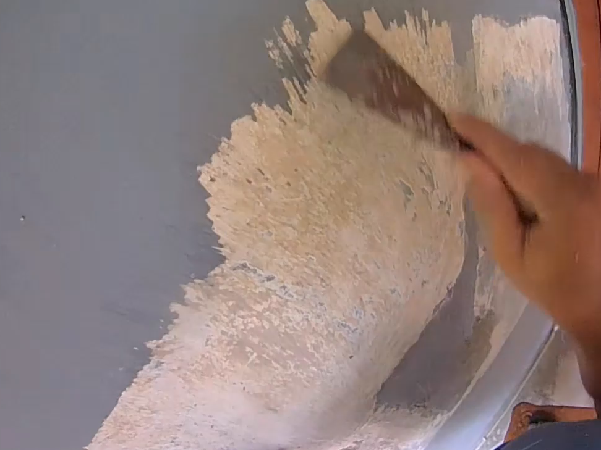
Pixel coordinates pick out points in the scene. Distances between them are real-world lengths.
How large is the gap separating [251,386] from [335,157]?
0.516ft

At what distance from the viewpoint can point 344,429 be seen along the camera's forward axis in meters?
0.352

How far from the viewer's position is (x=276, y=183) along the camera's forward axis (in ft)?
0.629

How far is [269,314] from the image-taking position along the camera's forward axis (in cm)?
22.2

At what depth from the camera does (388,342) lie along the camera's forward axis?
0.331 meters

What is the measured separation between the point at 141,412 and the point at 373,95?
211mm

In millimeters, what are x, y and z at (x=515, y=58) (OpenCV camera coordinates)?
(221, -166, 314)

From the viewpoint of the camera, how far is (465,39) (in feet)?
0.823

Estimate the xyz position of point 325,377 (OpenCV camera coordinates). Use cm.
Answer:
(2.0, 12.4, 28.9)

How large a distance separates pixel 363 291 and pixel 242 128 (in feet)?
0.521

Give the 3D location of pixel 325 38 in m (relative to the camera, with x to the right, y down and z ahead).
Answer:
(0.013, -0.094, 0.176)

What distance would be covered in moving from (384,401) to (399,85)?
343 mm

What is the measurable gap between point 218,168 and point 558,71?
503 mm

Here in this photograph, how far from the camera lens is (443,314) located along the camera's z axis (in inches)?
15.29

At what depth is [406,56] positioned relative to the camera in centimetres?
21.7

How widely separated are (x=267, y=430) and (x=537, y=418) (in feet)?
3.973

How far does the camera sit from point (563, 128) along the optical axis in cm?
48.9

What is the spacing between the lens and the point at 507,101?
0.326 metres
